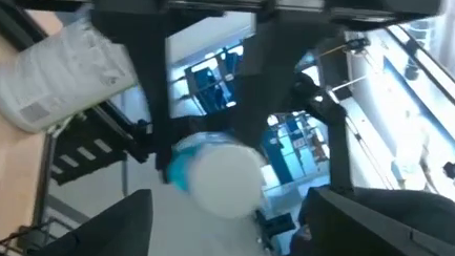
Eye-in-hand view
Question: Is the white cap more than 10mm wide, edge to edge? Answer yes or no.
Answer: Yes

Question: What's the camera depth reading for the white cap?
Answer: Approximately 101mm

